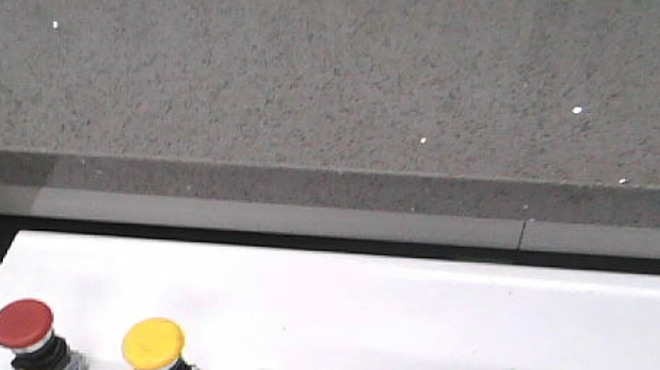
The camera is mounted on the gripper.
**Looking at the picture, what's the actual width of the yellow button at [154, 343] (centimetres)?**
3.7 centimetres

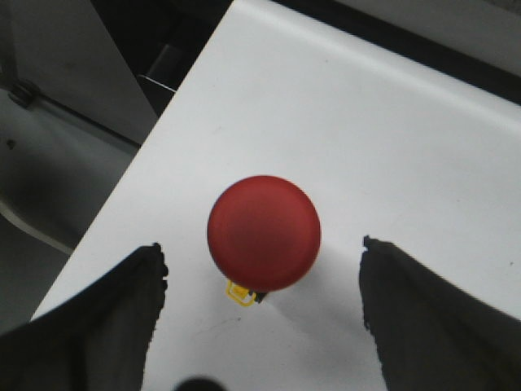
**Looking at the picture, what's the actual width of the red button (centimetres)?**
3.7 centimetres

